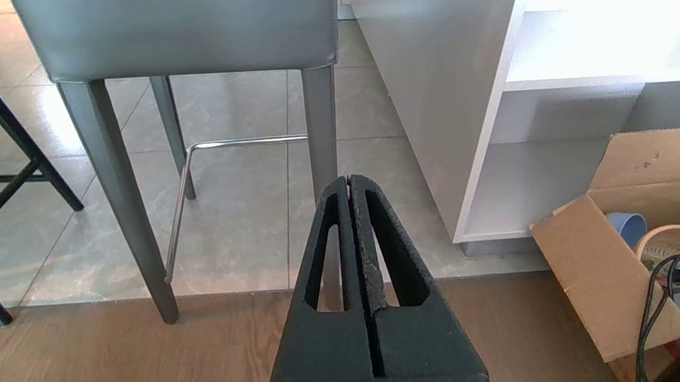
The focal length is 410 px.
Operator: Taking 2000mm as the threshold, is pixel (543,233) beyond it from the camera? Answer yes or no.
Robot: No
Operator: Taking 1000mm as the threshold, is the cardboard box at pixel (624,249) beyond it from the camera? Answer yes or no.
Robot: No
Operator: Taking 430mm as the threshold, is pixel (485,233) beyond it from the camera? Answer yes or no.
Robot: Yes
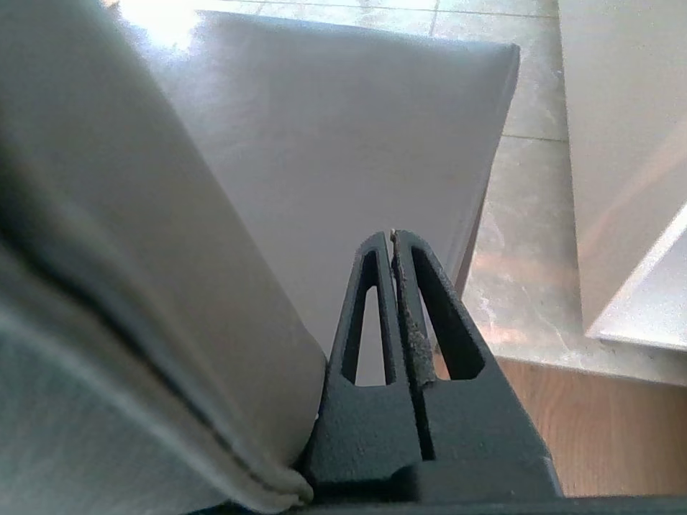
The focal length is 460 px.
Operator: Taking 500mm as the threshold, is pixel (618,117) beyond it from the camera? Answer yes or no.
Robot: Yes
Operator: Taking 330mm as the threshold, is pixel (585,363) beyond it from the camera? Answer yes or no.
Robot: Yes
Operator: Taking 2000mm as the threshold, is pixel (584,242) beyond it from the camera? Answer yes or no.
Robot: No
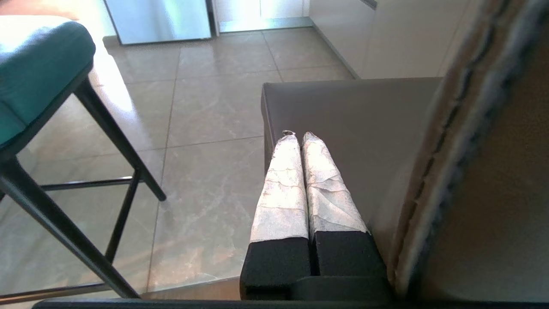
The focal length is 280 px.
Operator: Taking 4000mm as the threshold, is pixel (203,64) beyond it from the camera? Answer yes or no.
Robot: No
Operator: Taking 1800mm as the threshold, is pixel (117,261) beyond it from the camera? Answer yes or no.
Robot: No
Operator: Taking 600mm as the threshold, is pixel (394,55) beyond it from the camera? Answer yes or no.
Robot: Yes
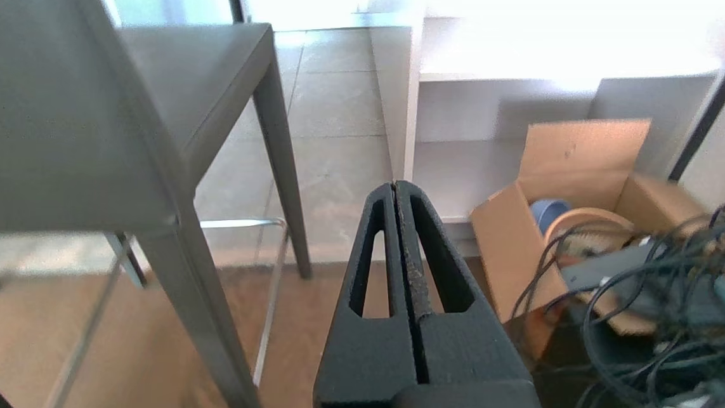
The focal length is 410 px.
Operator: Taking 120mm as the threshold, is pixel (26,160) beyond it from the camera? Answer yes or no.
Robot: Yes
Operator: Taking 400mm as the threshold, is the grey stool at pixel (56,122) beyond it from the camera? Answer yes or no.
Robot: No
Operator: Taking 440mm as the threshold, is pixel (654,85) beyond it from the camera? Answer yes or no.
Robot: Yes
